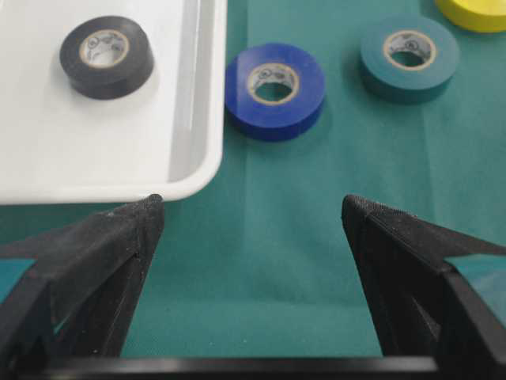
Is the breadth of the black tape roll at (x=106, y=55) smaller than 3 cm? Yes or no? no
